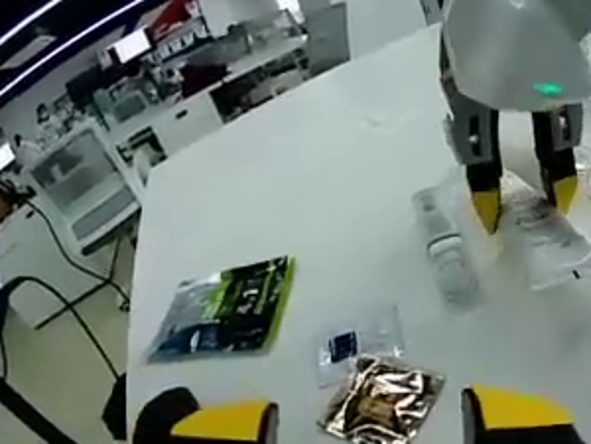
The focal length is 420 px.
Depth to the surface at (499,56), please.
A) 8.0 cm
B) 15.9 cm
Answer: B
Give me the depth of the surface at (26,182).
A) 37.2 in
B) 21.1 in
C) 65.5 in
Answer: C
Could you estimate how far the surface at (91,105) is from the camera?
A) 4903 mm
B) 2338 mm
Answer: A
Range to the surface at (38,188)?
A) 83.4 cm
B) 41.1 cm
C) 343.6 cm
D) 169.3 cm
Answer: D
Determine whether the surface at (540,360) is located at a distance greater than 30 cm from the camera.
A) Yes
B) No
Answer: B
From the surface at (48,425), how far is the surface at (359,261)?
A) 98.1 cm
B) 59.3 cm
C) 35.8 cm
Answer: B
